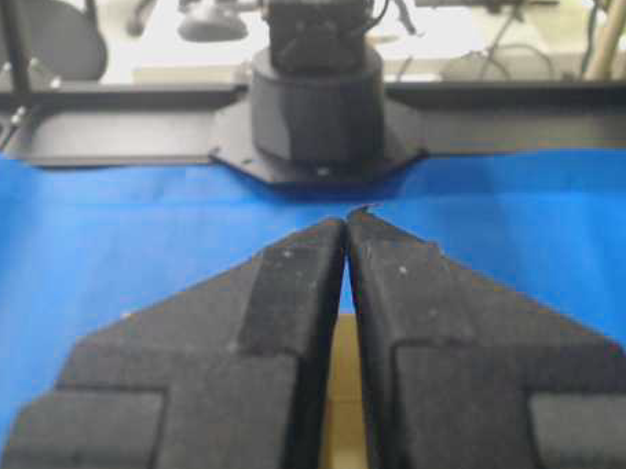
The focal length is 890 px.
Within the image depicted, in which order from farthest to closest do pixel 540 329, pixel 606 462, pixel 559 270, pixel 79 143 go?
1. pixel 79 143
2. pixel 559 270
3. pixel 540 329
4. pixel 606 462

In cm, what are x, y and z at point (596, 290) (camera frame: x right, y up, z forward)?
(15.3, -3.0, 48.4)

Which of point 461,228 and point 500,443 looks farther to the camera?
point 461,228

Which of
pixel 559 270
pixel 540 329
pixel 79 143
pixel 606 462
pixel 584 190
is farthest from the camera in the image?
pixel 79 143

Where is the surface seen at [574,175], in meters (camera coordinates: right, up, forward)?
(0.175, 0.040, 0.597)

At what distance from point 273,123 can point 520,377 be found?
52.7cm

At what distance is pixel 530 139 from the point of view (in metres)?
0.658

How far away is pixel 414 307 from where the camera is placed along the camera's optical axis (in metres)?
0.104

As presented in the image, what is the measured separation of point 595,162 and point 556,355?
551mm

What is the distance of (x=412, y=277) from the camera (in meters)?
0.114

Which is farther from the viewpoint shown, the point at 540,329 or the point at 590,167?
the point at 590,167

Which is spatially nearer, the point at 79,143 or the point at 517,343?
the point at 517,343

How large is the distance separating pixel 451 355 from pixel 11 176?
581mm

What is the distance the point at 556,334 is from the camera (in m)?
0.098

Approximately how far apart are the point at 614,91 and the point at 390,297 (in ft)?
2.170

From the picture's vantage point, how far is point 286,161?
0.610 metres

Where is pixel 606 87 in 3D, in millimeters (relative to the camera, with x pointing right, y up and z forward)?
(234, 118, 713)

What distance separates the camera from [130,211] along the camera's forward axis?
1.921 feet

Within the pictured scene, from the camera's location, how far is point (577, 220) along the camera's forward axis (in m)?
0.546

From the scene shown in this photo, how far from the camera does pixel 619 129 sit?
2.198ft

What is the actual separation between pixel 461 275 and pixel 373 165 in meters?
0.491

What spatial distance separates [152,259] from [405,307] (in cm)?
44.2

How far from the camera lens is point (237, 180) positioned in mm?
617
